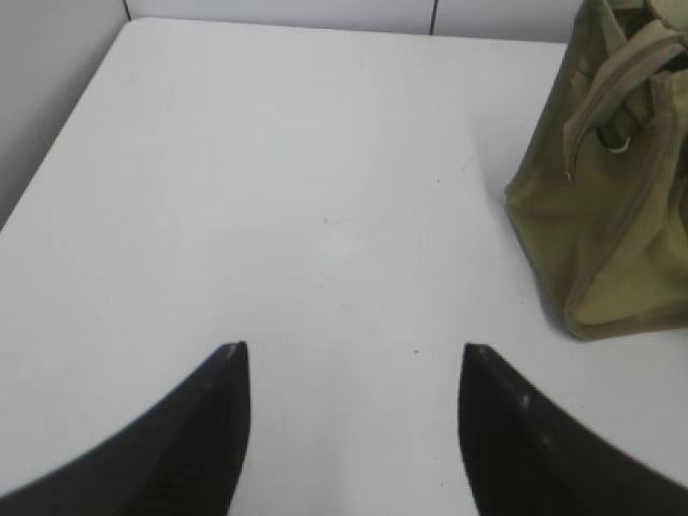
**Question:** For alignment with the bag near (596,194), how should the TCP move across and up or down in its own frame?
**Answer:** Right: 6.8in; down: 1.2in.

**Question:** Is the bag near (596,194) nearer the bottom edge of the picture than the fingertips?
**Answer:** No.

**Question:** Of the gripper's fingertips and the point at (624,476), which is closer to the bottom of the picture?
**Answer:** The point at (624,476).

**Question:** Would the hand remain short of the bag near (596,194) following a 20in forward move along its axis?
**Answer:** No.

